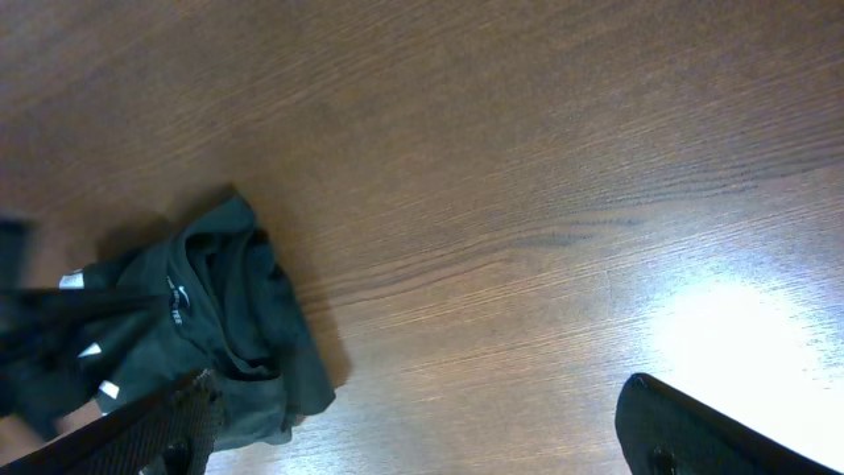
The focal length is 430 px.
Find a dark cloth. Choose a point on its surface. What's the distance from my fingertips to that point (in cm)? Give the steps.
Where the fingertips would meet: pixel (417, 393), depth ≈ 9.5 cm
Dark cloth: pixel (232, 329), depth ≈ 35.7 cm
Forward = object depth - fingertip depth = 35.7 - 9.5 = 26.2 cm
Right of the fingertips ≈ -15.5 cm
Down from the fingertips ≈ 4.3 cm
Total distance = √(forward² + right² + down²) = √(26.2² + (-15.5)² + 4.3²) = 30.7 cm
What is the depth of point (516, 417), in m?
0.37
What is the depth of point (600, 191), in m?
0.31
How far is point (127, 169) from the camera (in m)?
0.39
